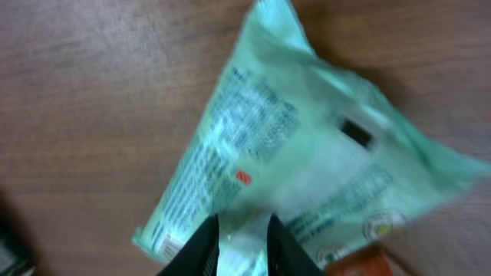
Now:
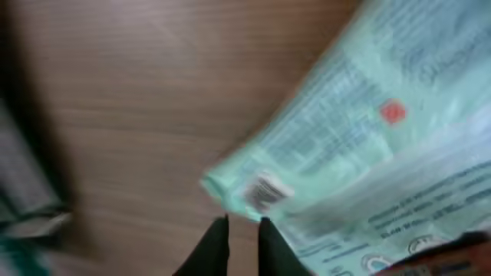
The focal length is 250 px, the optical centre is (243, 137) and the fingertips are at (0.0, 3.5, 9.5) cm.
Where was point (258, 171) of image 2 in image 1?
[164, 231]
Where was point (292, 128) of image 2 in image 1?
[179, 195]
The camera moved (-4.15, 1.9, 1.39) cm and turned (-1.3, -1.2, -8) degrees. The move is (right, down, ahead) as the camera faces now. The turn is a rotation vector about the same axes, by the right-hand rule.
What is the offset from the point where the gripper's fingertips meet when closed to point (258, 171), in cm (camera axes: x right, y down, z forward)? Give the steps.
In image 1: (164, 231)
Lens distortion: small
Without the rotation = (164, 231) rotated by (1.3, 1.2, 8) degrees = (159, 213)
Shift in x = 159 - 258 = -99 px
Pixels from centre = 159 - 243 = -84 px
Depth = (focal length * move right - pixels from centre * move ahead) / shift = (250 * (-4.15) - (-84) * 1.39) / (-99) = (-1037.5 - (-116.76)) / (-99) = -920.74 / (-99) = 9.3 cm
Right of the camera = (x - centre x) * depth / focal length = (258 - 243) * 9.3 / 250 = 0.6 cm
Down from the camera = (y - centre y) * depth / focal length = (171 - 137) * 9.3 / 250 = 1.3 cm
Offset = (right, down, depth) - fingertips = (0.6, 1.3, 9.3) - (0.0, 3.5, 9.5) = (0.6, -2.2, -0.2) cm
If I closed now, would that point be between the fingertips? no
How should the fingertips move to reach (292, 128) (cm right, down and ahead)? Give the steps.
In image 1: (179, 195)
Lens distortion: small
Without the rotation = (179, 195) rotated by (1.3, 1.2, 8) degrees = (178, 180)
Shift in x = 178 - 292 = -114 px
Pixels from centre = 178 - 243 = -65 px
Depth = (focal length * move right - pixels from centre * move ahead) / shift = (250 * (-4.15) - (-65) * 1.39) / (-114) = (-1037.5 - (-90.35)) / (-114) = -947.15 / (-114) = 8.3 cm
Right of the camera = (x - centre x) * depth / focal length = (292 - 243) * 8.3 / 250 = 1.6 cm
Down from the camera = (y - centre y) * depth / focal length = (128 - 137) * 8.3 / 250 = -0.3 cm
Offset = (right, down, depth) - fingertips = (1.6, -0.3, 8.3) - (0.0, 3.5, 9.5) = (1.6, -3.8, -1.2) cm
If I closed now, would that point be between the fingertips? no
